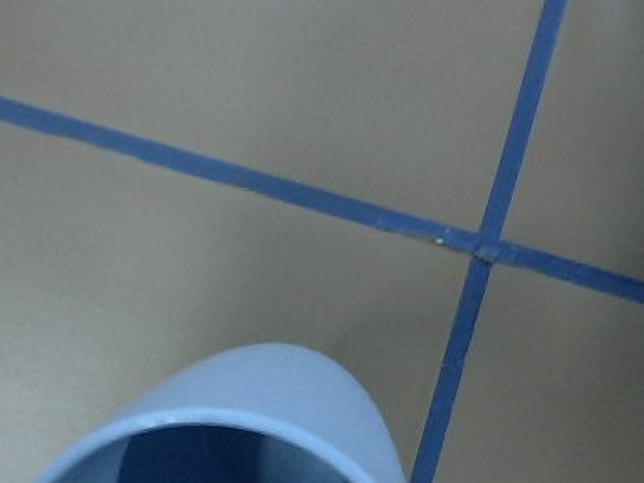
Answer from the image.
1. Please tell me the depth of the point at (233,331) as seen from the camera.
32.8 cm.
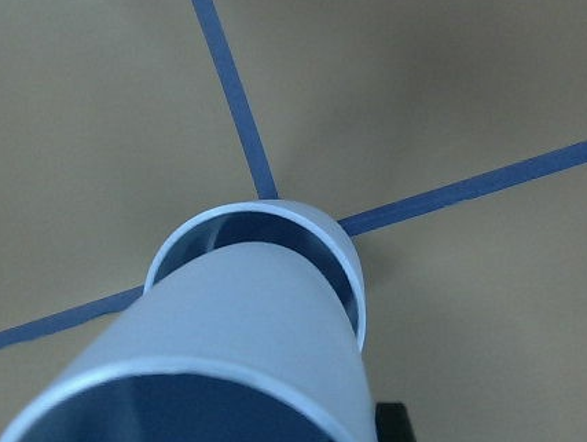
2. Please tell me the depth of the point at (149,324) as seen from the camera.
14.0 cm.
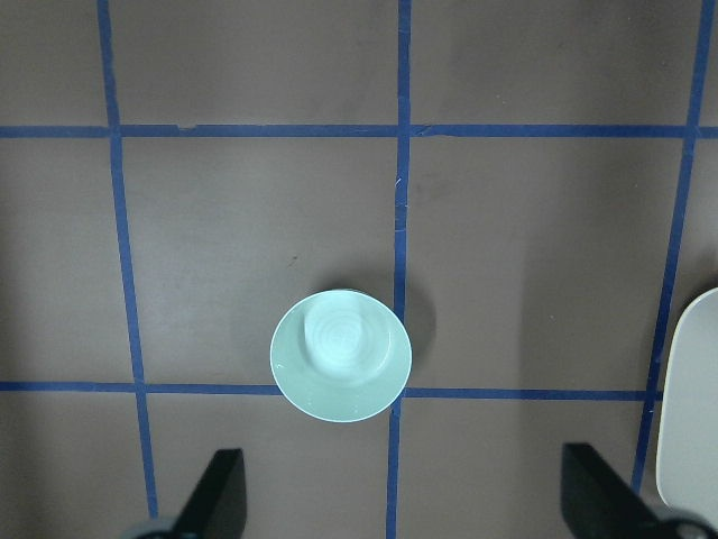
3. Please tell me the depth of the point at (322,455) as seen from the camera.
51.4 cm.
